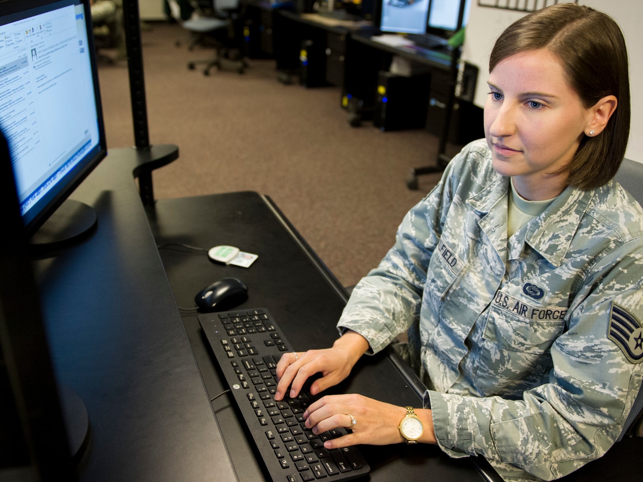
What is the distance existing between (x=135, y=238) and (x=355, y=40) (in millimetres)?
3775

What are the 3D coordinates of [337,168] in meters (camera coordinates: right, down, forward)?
(0.10, -0.46, 3.54)

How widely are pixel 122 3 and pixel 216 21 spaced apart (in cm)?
510

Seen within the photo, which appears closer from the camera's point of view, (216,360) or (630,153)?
(216,360)

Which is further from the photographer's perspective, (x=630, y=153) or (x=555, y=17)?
(x=630, y=153)

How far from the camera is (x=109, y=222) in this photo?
1.13 meters

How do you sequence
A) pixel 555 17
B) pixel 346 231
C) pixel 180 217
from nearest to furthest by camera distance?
pixel 555 17 < pixel 180 217 < pixel 346 231

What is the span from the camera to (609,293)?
77 centimetres

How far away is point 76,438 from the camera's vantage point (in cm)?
64

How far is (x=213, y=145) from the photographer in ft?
12.6

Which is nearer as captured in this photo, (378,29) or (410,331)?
(410,331)

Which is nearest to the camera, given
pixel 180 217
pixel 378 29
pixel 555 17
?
pixel 555 17

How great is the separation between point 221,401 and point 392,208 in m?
2.32

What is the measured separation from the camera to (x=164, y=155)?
1.43m

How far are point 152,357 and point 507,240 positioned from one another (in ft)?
1.91

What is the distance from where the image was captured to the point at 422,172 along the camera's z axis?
3.27 meters

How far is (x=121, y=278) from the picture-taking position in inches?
37.5

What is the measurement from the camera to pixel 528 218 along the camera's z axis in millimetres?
909

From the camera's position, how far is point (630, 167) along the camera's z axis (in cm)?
94

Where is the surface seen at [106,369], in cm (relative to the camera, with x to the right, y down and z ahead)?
(-29, 17, 76)

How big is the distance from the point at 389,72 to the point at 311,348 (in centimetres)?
354

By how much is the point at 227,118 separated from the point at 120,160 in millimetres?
3137

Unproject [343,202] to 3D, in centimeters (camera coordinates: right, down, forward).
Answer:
(12, -22, 309)
